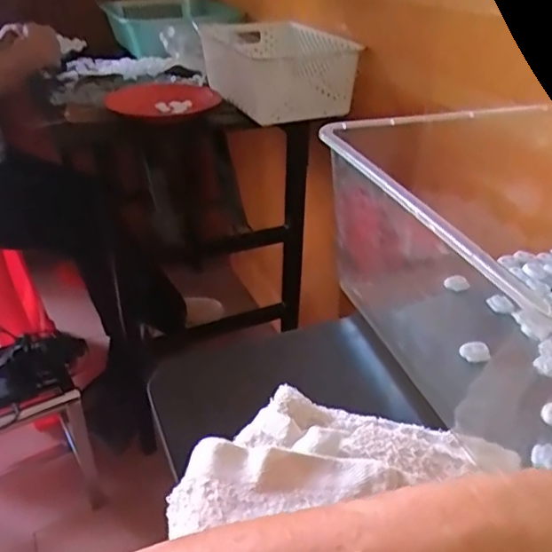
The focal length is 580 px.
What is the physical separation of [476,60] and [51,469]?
3.829ft

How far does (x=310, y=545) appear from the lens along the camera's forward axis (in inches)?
9.35

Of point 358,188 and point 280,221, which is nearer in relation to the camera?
point 358,188

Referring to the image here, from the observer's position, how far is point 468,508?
0.733 ft

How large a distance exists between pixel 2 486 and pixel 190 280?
772 mm

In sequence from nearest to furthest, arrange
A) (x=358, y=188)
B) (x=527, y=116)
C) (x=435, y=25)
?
(x=358, y=188), (x=435, y=25), (x=527, y=116)

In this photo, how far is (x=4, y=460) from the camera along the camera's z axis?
51.98 inches

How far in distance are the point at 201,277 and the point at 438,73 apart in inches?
38.48

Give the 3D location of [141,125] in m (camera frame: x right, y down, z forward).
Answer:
(-0.238, -0.266, 1.025)

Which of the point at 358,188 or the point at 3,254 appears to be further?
the point at 3,254

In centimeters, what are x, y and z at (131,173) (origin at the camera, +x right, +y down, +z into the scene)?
(-31.5, -22.4, 126.5)

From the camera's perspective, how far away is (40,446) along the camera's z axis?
1.338m

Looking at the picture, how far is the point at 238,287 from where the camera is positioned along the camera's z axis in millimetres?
1809

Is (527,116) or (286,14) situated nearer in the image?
(286,14)

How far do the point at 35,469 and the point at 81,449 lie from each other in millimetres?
118

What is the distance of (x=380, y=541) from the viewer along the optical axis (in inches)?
8.88

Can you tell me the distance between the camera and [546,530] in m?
0.217

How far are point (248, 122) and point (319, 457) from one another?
2.508ft

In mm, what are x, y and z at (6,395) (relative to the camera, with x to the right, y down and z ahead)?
(-489, 217, 1050)

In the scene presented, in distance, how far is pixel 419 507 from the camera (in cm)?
23.1

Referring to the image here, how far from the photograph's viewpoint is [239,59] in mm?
1196

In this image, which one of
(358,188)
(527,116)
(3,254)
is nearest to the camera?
(358,188)

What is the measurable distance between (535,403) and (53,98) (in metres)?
1.035
